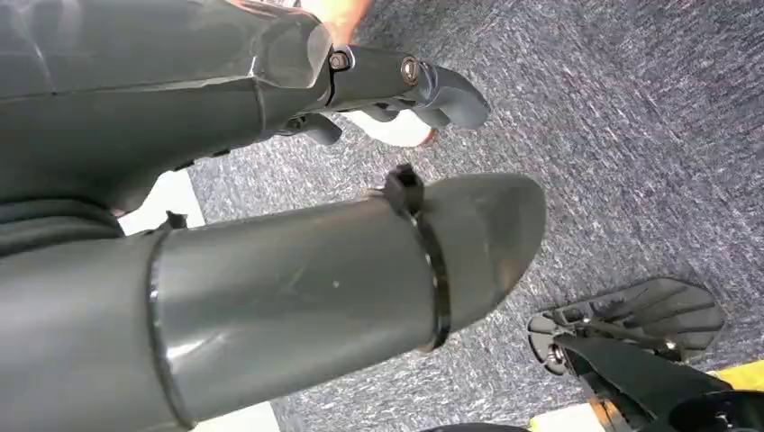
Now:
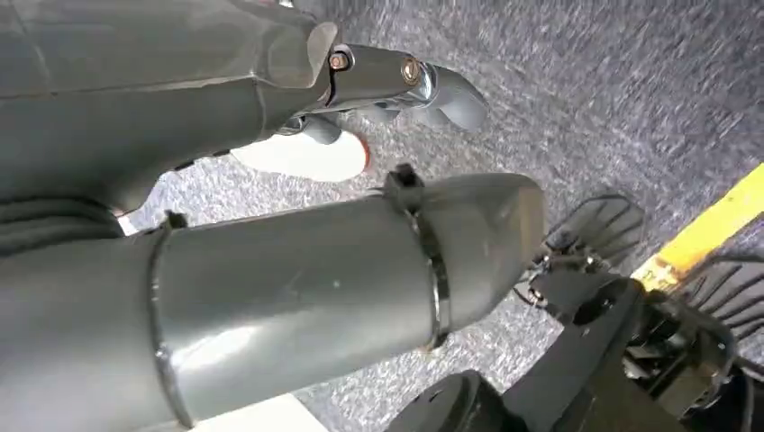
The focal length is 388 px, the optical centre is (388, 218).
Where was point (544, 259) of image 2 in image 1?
[582, 320]
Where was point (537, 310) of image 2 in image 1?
[543, 371]
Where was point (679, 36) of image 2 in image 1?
out of view
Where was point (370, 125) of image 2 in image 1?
hidden
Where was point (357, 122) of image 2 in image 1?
hidden
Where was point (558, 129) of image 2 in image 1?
[664, 184]
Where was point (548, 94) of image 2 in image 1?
[672, 140]
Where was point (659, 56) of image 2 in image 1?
out of view
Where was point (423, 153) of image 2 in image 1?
[495, 152]
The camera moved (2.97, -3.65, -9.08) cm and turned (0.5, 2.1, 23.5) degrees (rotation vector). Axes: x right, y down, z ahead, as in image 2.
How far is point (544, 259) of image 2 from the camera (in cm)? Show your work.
Same point in image 1: (582, 320)
Lens distortion: small
Corrected for the turn = (582, 320) rotated by (-0.5, -2.1, -23.5) degrees = (590, 240)
Parallax in x = 590 - 544 = 46 px
Pixels from centre = 590 - 388 = 202 px
Depth = (focal length · move right - pixels from centre · move ahead) / parallax = (388 · 2.97 - 202 · (-9.08)) / 46 = (1152.36 - (-1834.16)) / 46 = 2986.52 / 46 = 64.9 cm
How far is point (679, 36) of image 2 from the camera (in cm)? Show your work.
Same point in image 1: out of view, so can't triangulate
Depth by eye ≈ 49.1 cm
